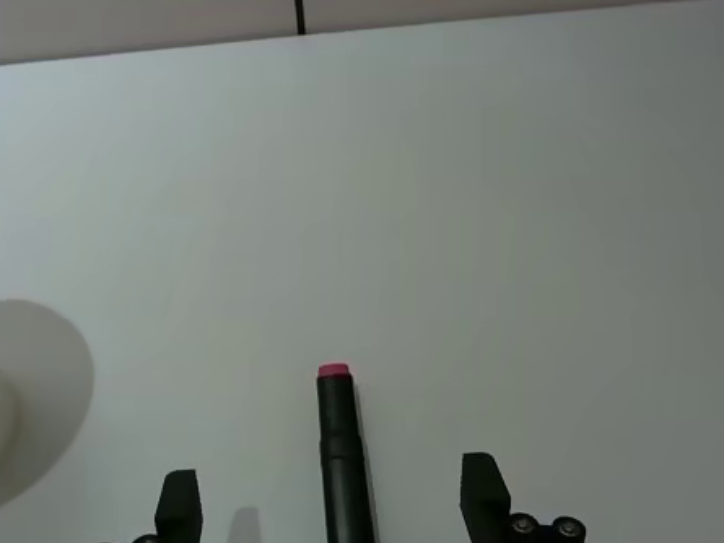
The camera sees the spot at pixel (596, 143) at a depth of 372 millimetres.
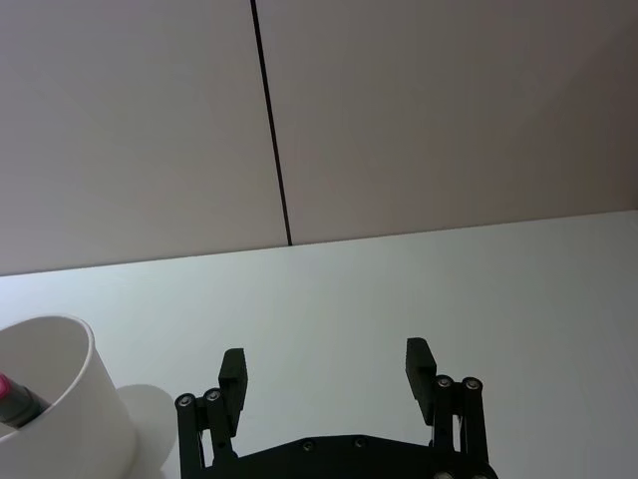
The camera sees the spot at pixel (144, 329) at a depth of 421 millimetres.
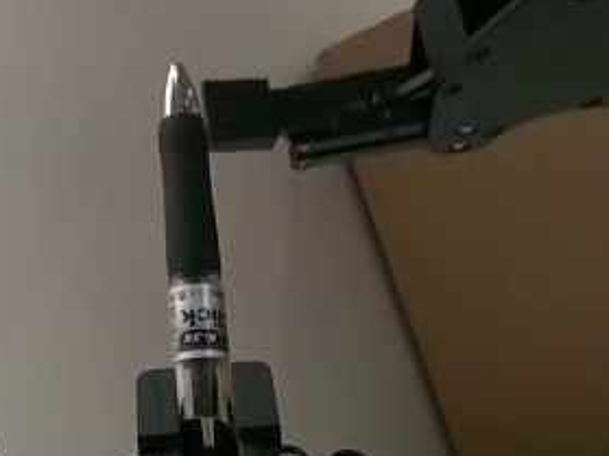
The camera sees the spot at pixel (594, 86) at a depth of 248 millimetres.
